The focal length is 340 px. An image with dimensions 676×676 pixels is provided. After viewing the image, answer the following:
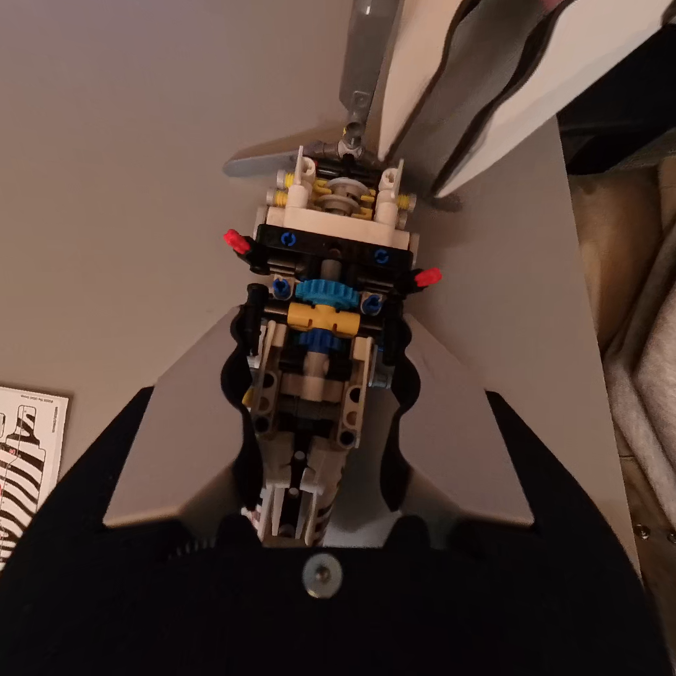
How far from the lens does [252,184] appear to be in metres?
0.172

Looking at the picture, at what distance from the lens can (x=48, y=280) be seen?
0.537 ft

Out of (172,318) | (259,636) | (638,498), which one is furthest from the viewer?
(638,498)

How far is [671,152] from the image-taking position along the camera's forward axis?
348 millimetres

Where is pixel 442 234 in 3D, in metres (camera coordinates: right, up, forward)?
(0.053, 0.053, 0.178)

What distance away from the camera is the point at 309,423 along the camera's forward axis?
0.119 metres

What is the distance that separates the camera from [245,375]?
0.336 ft

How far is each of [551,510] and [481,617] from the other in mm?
28

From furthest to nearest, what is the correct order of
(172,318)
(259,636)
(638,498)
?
(638,498)
(172,318)
(259,636)

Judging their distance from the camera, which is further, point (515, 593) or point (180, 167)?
point (180, 167)

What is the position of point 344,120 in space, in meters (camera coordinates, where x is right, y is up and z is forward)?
(0.002, 0.111, 0.176)

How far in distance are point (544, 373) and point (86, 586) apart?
0.195m

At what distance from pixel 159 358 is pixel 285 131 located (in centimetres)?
13.2

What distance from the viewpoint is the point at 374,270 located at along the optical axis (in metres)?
0.118

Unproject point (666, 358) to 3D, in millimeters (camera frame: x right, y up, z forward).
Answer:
(191, -12, 203)

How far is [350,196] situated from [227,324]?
0.070 meters

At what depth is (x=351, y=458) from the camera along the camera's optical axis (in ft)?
0.559

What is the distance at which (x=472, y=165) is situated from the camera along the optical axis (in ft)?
0.364

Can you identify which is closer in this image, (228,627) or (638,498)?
(228,627)

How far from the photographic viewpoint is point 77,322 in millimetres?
164

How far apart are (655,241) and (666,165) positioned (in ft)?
0.186

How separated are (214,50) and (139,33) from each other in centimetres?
3.8

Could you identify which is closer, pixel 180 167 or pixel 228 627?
pixel 228 627
